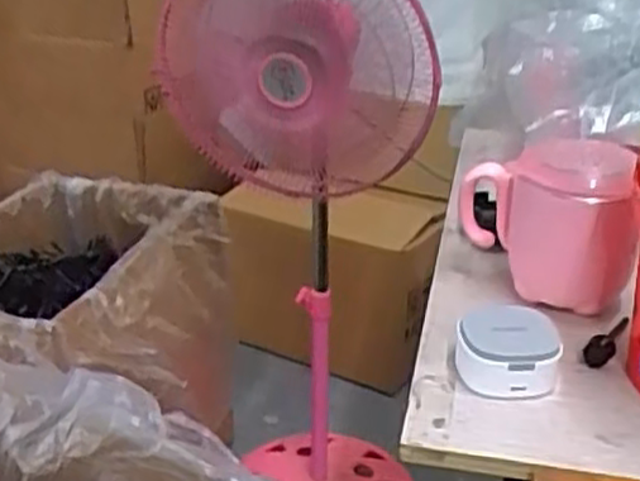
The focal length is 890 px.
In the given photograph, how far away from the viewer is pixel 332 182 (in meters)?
1.146

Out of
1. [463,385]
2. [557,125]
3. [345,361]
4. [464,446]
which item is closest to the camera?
[464,446]

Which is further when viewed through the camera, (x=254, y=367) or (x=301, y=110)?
(x=254, y=367)

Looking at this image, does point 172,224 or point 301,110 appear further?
point 172,224

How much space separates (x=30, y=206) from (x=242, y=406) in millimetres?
503

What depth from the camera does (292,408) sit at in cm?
158.7

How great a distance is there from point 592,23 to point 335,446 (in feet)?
3.288

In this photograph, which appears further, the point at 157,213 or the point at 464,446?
the point at 157,213

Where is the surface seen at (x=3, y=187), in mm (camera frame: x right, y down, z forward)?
(-727, -120, 2056)

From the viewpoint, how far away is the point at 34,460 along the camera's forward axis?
0.825 meters

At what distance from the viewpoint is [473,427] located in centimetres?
45.0

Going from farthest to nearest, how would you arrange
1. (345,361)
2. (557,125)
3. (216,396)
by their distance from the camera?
1. (345,361)
2. (216,396)
3. (557,125)

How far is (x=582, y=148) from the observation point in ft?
1.704

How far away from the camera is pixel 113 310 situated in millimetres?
1118

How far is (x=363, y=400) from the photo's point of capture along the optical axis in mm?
1738

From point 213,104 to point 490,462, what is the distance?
33.15 inches

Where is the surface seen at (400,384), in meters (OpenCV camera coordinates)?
(0.151, 0.270, 1.672)

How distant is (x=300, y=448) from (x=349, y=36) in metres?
0.721

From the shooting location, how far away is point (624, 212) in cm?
50.8

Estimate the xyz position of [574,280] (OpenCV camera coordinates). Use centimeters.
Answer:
(15.2, 2.4, 53.1)

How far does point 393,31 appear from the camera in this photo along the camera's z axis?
106.3 cm

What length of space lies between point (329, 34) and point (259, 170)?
0.210 metres

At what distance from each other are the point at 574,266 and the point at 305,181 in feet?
2.116
